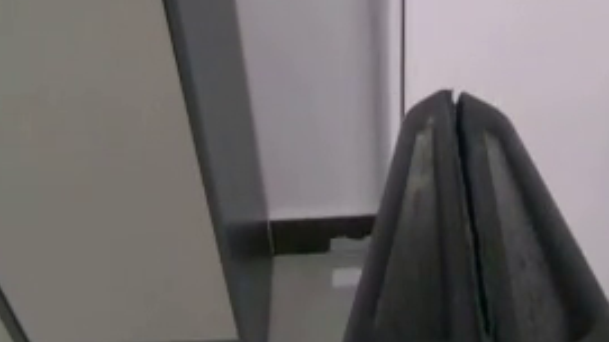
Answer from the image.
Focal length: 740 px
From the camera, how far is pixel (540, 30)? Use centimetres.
57.7 cm
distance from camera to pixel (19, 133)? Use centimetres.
65.9 cm
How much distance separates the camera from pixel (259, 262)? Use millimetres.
984 mm
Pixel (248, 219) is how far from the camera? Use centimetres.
88.6 cm
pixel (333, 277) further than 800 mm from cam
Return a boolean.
True
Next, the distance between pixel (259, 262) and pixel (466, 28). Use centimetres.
50.5 cm
